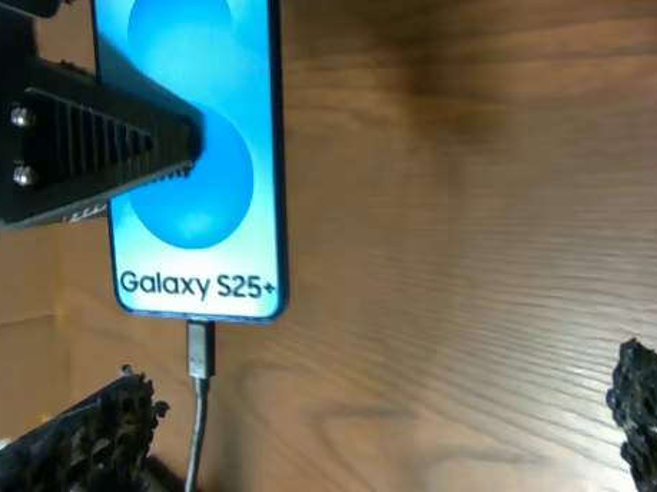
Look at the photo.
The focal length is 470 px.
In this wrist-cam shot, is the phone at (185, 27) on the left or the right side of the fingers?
left

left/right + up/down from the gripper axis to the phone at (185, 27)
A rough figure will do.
left by 0.06 metres; up by 0.07 metres

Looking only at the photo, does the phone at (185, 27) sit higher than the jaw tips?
yes

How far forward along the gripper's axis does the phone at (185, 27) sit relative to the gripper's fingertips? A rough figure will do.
0.10 metres

